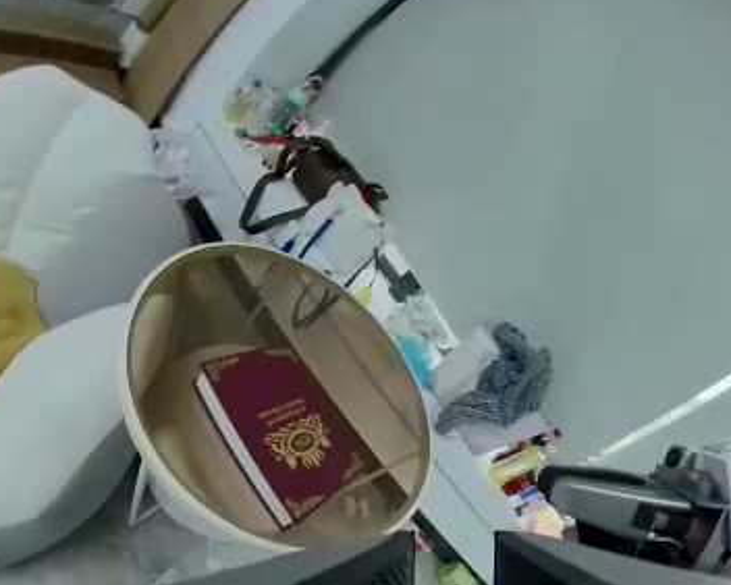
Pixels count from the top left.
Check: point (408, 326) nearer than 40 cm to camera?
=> No.
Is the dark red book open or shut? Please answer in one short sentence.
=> The dark red book is shut.
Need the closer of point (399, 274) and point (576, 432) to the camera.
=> Should be point (576, 432).
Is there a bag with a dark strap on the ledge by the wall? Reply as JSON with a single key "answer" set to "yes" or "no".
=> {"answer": "yes"}
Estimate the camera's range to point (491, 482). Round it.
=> I'd estimate 79 cm.
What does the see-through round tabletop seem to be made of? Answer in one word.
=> Glass
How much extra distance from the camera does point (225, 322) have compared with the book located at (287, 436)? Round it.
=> Depth difference is 37 cm.
